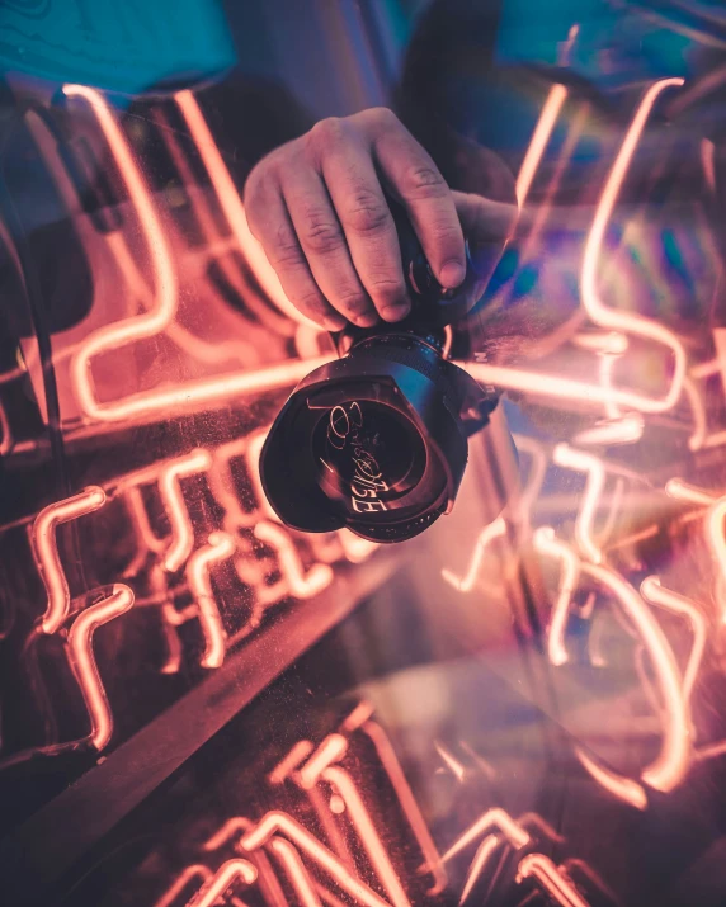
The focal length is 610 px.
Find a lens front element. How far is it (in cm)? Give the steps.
Location: (367, 456)
Endpoints: (330, 409), (401, 497)
Size in pixels = sqrt((401 - 330)**2 + (497 - 409)**2) = 113 px
True size ~ 4.6 cm
Distance from the camera = focal length * true size / size in pixels = 610 * 4.6 / 113 = 24.8 cm
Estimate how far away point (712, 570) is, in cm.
29.3
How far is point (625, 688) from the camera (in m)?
0.318
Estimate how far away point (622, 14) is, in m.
0.305
